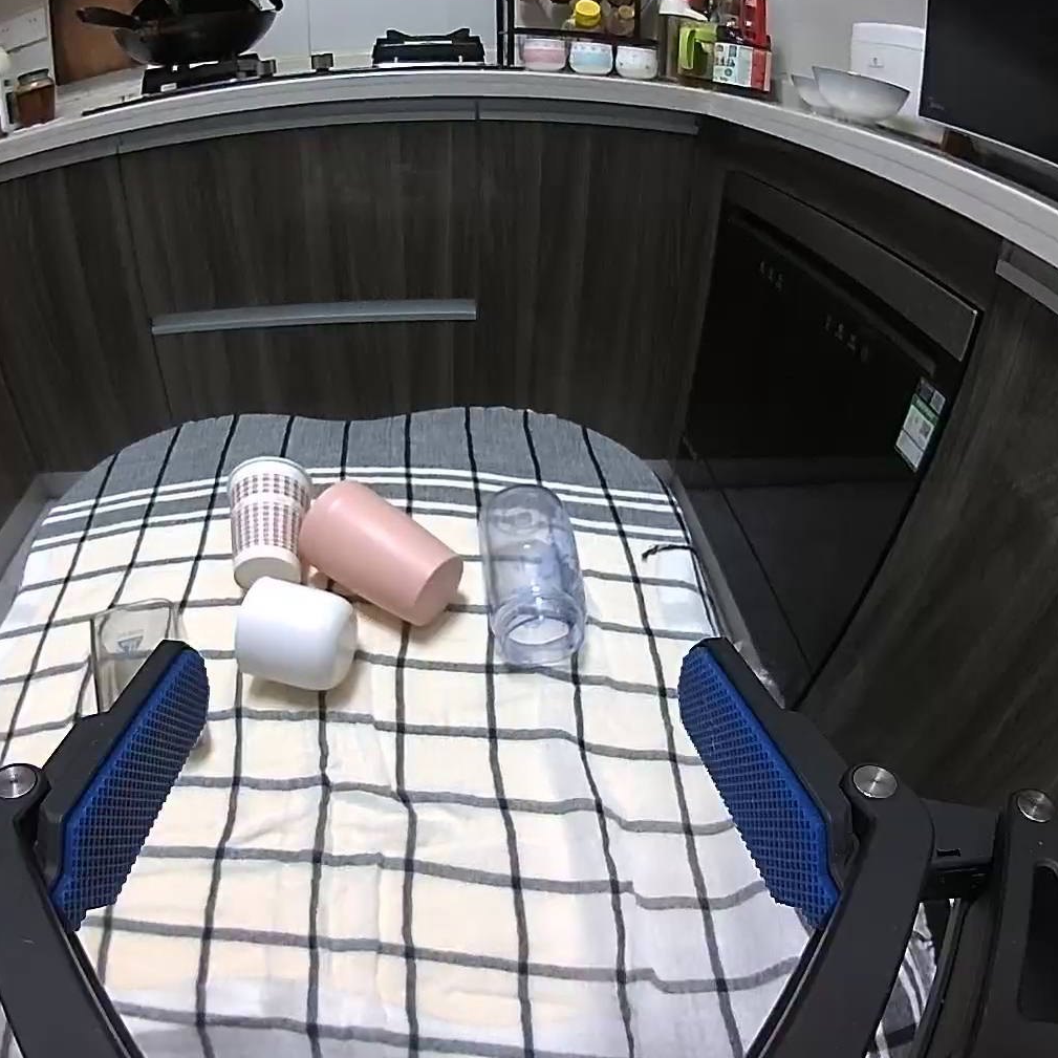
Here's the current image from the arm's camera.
The white cup at pixel (296, 637) is approximately 7.8 centimetres in width.
The pink cup at pixel (354, 537) has a depth from the camera of 44.8 centimetres.
The segment joining the pink cup at pixel (354, 537) and the checked cloth at pixel (465, 883) has a length of 24.3 centimetres.
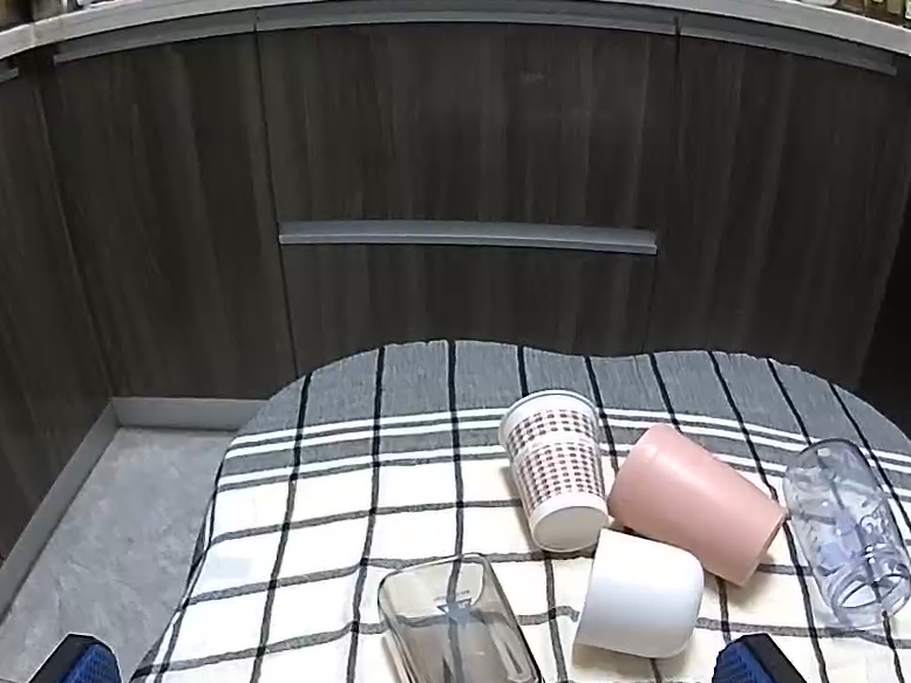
The red-dotted paper cup at pixel (551, 431) is approximately 6.1 centimetres in width.
The white cup at pixel (643, 601) has a depth from the camera of 36.5 centimetres.
The segment joining the red-dotted paper cup at pixel (551, 431) and the pink cup at pixel (674, 490) has a length of 9.2 centimetres.
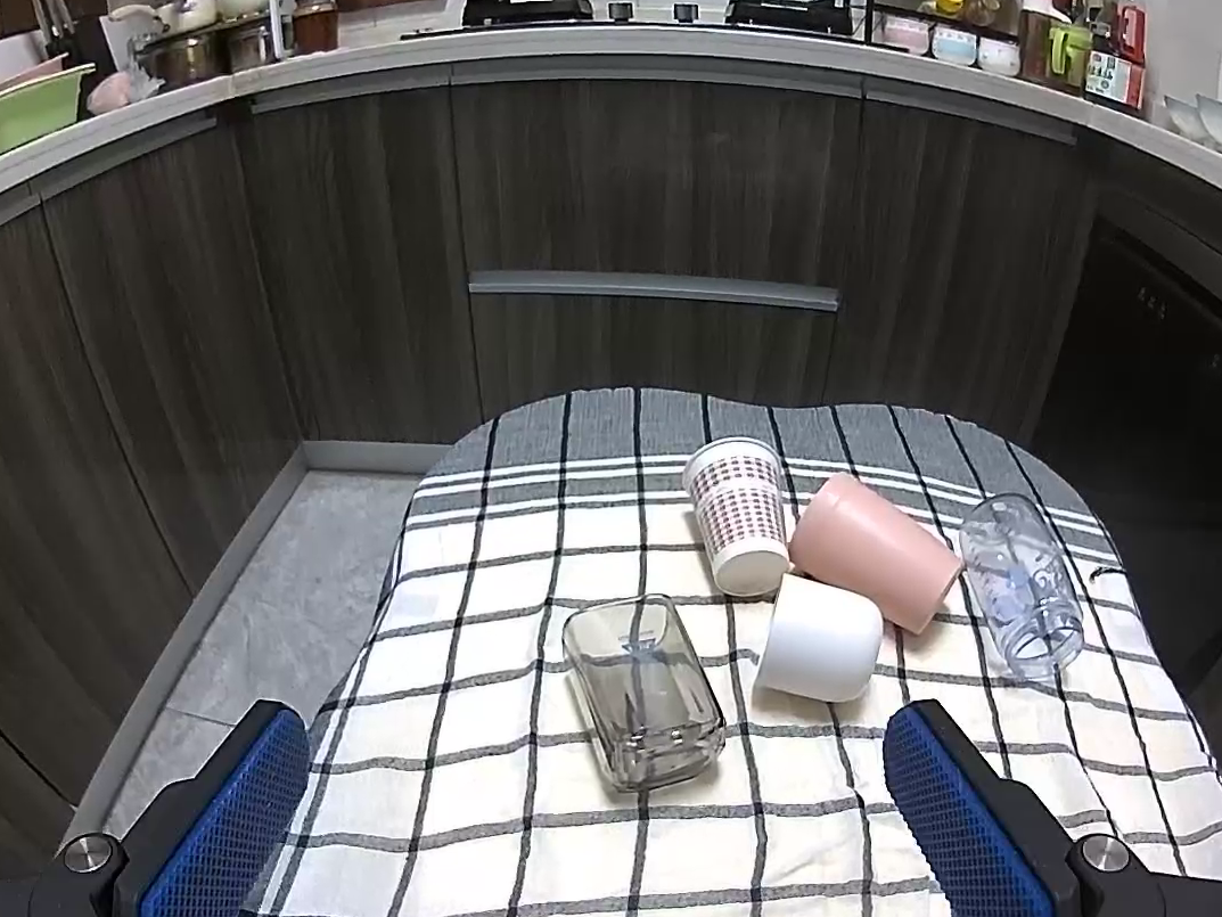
The red-dotted paper cup at pixel (732, 477) has a depth from the camera of 46.9 centimetres.
The segment joining the pink cup at pixel (853, 539) and the red-dotted paper cup at pixel (732, 477) has a length of 9.3 centimetres.
